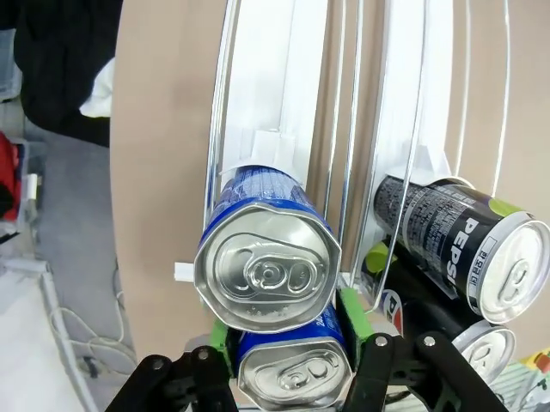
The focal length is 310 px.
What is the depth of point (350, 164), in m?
0.239
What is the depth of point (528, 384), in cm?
59.8
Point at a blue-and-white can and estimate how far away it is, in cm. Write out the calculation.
Position in the image: (270, 253)
Endpoints: (207, 228), (335, 283)
Size in the image = √((335 − 207)² + (283 − 228)²) = 139 px
Real size ≈ 4.7 cm
Distance = focal length × real size / size in the image = 310 × 4.7 / 139 = 10.5 cm
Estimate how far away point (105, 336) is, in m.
1.292
